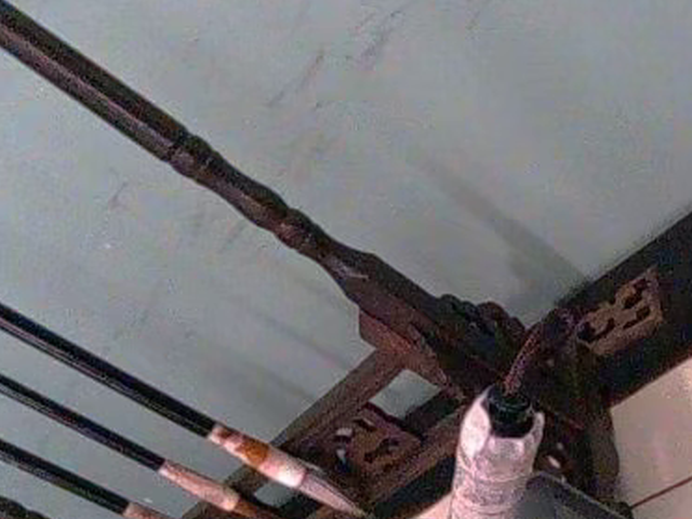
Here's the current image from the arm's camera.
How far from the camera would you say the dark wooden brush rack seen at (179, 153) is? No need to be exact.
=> The camera is 24 centimetres from the dark wooden brush rack seen at (179, 153).
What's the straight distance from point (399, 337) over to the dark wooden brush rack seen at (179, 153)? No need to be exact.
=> Somewhere around 10 centimetres.
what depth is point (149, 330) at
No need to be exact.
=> Depth: 47 centimetres.
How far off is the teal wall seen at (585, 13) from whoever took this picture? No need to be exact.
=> Roughly 30 centimetres from the viewpoint.
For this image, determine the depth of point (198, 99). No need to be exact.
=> It's 36 centimetres away.
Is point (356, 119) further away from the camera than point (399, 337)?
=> yes
